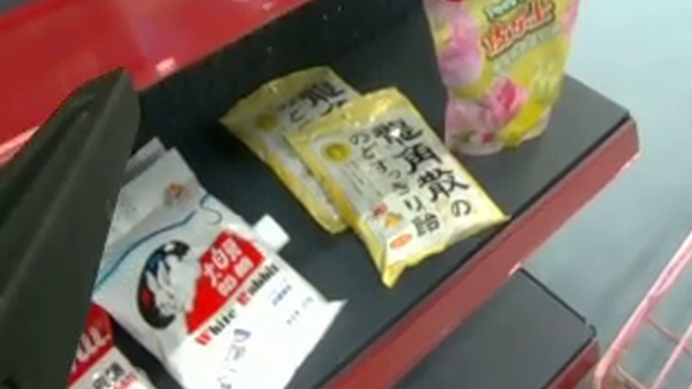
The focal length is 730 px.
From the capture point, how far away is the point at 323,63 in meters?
0.807

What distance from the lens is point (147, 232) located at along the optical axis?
0.613m

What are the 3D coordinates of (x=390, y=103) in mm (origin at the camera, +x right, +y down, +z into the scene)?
(46, -93, 738)

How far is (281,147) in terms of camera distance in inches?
27.80

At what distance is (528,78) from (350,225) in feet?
0.720

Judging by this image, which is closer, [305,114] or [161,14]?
[161,14]

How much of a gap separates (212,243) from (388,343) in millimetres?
168

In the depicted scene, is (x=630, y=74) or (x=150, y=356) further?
(x=630, y=74)

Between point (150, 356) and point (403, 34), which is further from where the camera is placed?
point (403, 34)

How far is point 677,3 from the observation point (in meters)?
1.682

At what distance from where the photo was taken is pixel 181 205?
63.3cm

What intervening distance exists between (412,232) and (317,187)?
10.3cm

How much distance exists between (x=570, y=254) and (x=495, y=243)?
2.033 ft

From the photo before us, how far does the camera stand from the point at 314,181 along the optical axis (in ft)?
2.243

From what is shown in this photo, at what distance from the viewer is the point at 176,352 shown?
1.866 feet

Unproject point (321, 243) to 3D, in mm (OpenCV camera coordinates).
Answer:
(-22, 44, 659)

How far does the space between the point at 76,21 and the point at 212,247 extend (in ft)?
1.273

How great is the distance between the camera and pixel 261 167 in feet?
2.351

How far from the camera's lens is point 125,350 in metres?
0.594

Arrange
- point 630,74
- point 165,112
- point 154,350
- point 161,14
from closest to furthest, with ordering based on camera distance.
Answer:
point 161,14, point 154,350, point 165,112, point 630,74

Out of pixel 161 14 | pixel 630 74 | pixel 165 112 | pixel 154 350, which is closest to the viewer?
pixel 161 14

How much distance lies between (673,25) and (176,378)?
1.487 m

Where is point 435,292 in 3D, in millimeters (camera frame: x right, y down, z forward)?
(77, 84, 633)
